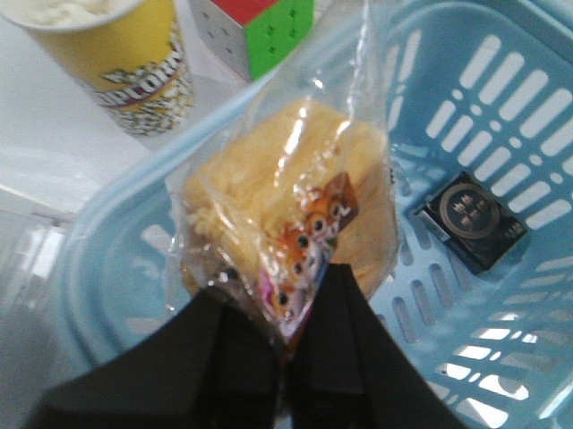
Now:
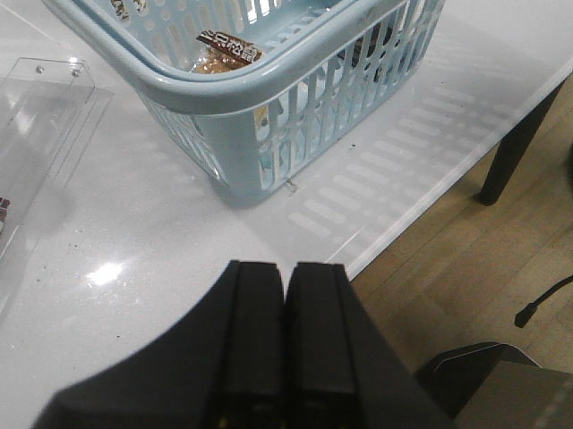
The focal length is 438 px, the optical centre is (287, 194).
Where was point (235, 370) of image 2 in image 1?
on the gripper
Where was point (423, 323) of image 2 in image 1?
hidden
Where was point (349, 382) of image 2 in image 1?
on the gripper
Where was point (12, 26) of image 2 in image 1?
[16, 125]
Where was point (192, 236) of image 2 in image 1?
out of view
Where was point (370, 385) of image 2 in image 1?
on the gripper
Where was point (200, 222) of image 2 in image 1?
out of view
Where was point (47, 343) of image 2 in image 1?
out of view
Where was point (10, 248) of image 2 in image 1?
out of view
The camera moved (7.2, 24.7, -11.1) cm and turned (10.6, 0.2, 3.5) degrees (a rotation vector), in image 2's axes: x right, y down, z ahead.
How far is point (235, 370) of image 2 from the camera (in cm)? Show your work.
In image 1: it moves with the camera, so can't triangulate
Depth ≈ 7.5 cm
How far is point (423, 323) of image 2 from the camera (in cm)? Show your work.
In image 1: hidden, so can't triangulate
Depth ≈ 110.1 cm
